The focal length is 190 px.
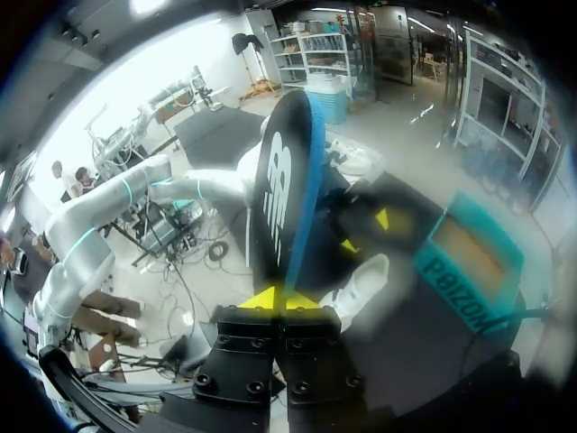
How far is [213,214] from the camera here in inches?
76.20

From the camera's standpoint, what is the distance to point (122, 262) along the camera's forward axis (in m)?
1.94

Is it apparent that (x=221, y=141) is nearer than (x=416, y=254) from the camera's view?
No

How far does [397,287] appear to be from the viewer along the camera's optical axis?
0.48 metres

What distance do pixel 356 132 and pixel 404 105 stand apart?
1.67m

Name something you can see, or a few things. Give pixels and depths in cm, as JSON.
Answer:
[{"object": "insole", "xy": [280, 189], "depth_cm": 11.0}]

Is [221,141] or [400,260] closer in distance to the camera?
[400,260]

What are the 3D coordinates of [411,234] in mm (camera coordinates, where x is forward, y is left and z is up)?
(559, -458, -54)

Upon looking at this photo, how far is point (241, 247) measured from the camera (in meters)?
0.71

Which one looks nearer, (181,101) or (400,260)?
(400,260)

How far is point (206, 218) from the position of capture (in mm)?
1927

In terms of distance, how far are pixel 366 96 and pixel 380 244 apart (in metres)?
3.48

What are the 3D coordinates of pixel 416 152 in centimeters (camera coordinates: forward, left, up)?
(189.7, -172.5, 84.7)

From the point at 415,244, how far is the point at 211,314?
144.0cm

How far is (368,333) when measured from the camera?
0.42 m

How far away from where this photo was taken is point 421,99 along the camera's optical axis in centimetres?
276.2

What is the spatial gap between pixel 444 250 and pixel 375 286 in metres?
0.33

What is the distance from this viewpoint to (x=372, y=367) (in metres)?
0.36
